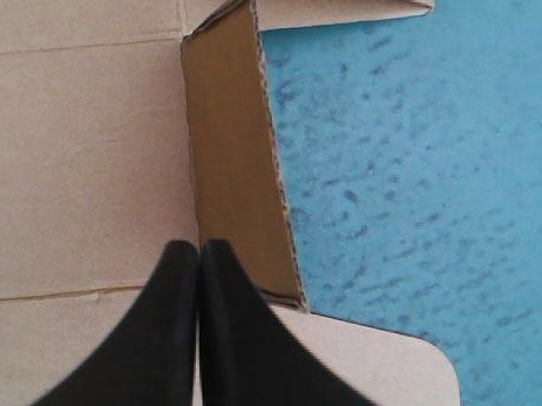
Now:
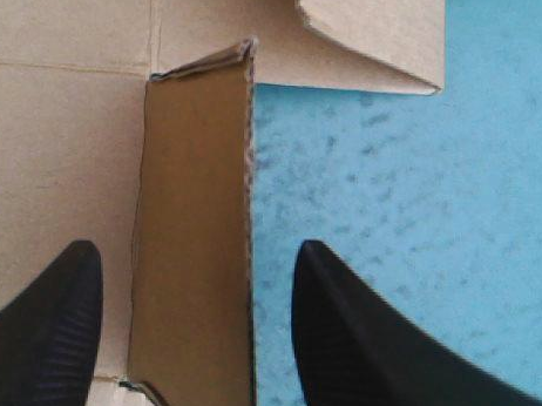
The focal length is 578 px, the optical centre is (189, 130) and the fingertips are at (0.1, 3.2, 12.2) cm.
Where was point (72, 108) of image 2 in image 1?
[124, 75]
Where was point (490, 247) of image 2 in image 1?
[497, 135]
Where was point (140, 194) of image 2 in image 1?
[190, 135]
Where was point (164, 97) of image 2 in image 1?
[196, 50]
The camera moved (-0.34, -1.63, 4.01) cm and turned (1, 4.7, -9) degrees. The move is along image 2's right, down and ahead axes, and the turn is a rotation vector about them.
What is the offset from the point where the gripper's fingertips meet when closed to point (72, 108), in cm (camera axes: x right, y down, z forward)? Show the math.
In image 1: (124, 75)
Lens distortion: small
Without the rotation = (124, 75) rotated by (-1, -4.7, 9) degrees = (85, 71)
Disparity in y = 71 - 108 = -37 px
Pixels from centre = 71 - 130 = -59 px
Depth = (focal length * move down - pixels from centre * move ahead) / disparity = (578 * (-1.63) - (-59) * 4.01) / (-37) = (-942.14 - (-236.59)) / (-37) = -705.55 / (-37) = 19.1 cm
Right of the camera = (x - centre x) * depth / focal length = (72 - 189) * 19.1 / 578 = -3.9 cm
Down from the camera = (y - centre y) * depth / focal length = (108 - 130) * 19.1 / 578 = -0.7 cm
Offset = (right, down, depth) - fingertips = (-3.9, -0.7, 19.1) - (0.1, 3.2, 12.2) = (-4.0, -3.9, 6.9) cm
Is that point where the fingertips would close? no
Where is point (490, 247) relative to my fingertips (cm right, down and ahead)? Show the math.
In image 1: (497, 135)
Lens distortion: small
Without the rotation = (497, 135) rotated by (-1, -4.7, 9) degrees = (434, 187)
Disparity in y = 187 - 247 = -60 px
Pixels from centre = 187 - 130 = 57 px
Depth = (focal length * move down - pixels from centre * move ahead) / disparity = (578 * (-1.63) - 57 * 4.01) / (-60) = (-942.14 - 228.57) / (-60) = -1170.71 / (-60) = 19.5 cm
Right of the camera = (x - centre x) * depth / focal length = (490 - 189) * 19.5 / 578 = 10.2 cm
Down from the camera = (y - centre y) * depth / focal length = (247 - 130) * 19.5 / 578 = 3.9 cm
Offset = (right, down, depth) - fingertips = (10.2, 3.9, 19.5) - (0.1, 3.2, 12.2) = (10.1, 0.7, 7.3) cm
Is that point where the fingertips would close? no
